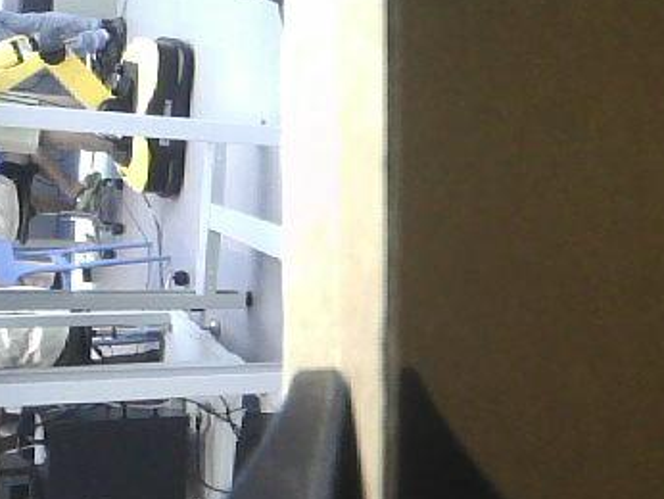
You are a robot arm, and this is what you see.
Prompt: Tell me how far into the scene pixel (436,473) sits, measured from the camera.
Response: The depth is 0.090 meters.

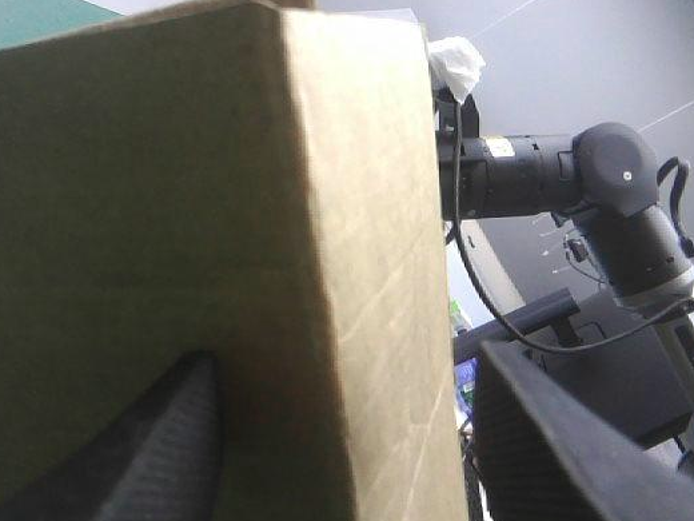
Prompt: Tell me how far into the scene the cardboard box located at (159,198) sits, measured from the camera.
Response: The depth is 0.114 meters.

